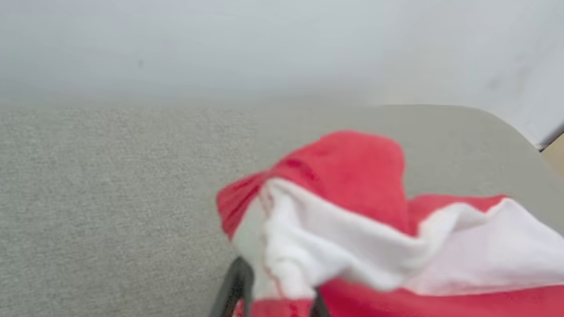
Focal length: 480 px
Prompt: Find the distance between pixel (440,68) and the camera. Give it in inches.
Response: 33.4 in, roughly.

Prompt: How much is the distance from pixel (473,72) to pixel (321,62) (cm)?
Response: Estimated: 35.9 cm.

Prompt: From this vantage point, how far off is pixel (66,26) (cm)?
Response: Roughly 46.8 cm from the viewpoint.

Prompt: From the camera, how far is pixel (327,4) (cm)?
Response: Roughly 61.8 cm from the viewpoint.

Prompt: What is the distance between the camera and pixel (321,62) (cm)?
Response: I'd estimate 69.7 cm.

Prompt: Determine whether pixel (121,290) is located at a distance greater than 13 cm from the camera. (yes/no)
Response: Yes.

